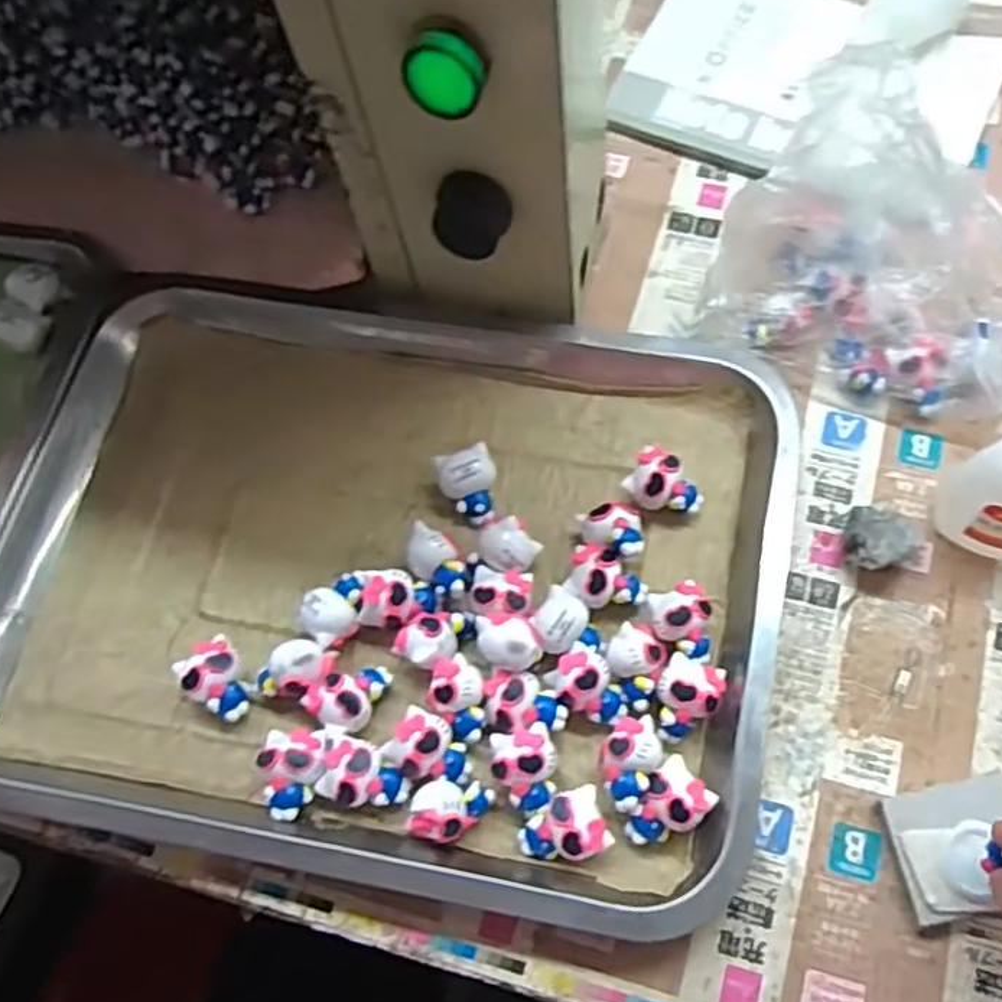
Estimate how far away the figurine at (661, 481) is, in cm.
37.4
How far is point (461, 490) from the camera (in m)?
0.368
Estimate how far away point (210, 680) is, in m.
0.341
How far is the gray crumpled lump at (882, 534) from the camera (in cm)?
36.8
